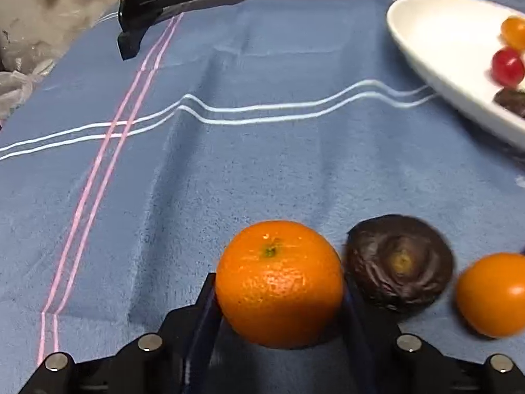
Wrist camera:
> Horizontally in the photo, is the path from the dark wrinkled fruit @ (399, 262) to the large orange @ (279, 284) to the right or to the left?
left
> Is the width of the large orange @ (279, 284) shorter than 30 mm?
no
